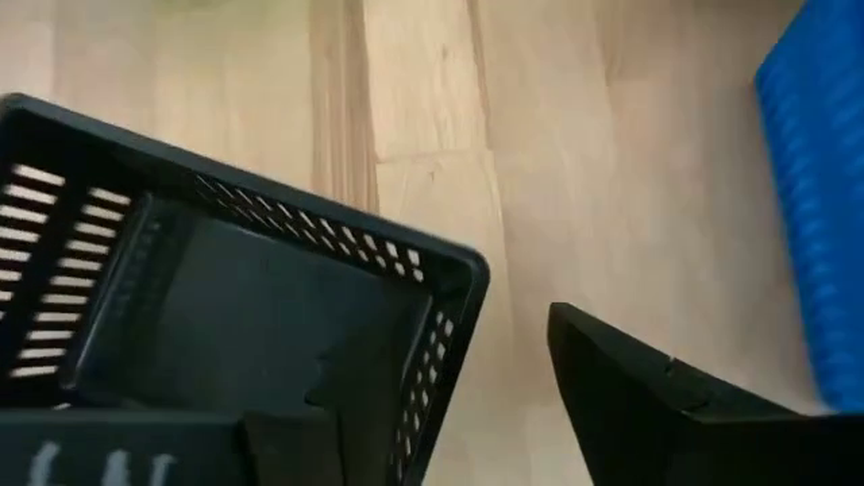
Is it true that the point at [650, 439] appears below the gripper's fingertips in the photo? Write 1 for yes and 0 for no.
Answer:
1
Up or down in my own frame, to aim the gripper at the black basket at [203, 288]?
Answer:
Down
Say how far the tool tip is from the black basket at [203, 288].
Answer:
0.120 metres
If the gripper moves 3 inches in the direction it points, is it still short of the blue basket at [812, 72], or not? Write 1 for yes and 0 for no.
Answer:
0
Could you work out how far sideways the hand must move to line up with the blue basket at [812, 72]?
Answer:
Right 0.101 metres
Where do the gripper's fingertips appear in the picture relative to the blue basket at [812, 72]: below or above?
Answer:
Below
